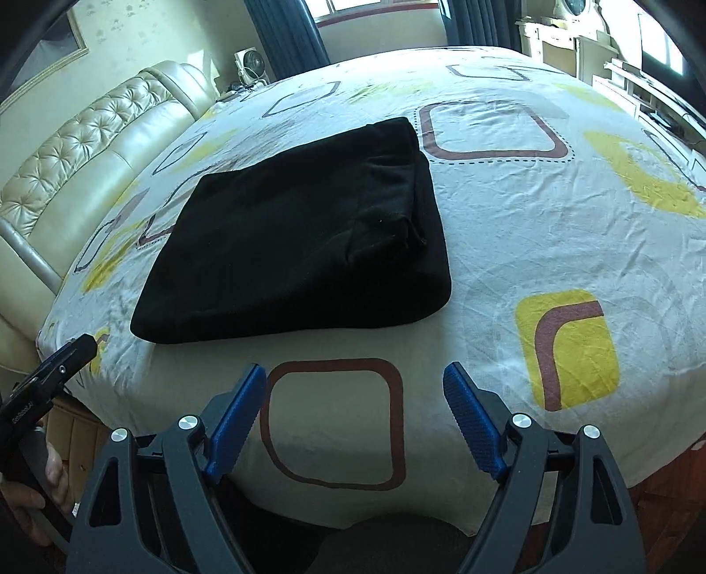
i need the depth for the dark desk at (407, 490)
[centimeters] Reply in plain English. This image doesn't seem to have a dark desk in it.
How far from the camera would you say the sheet at (508, 221) is? [centimeters] Reply in plain English. Roughly 22.5cm from the viewpoint.
What is the distance between the camera and the surface at (382, 474)? [centimeters] Reply in plain English. I'd estimate 14.6cm.
Please report the distance between the lens and the surface at (317, 130). [centimeters] Reply in plain English. Roughly 46.2cm from the viewpoint.
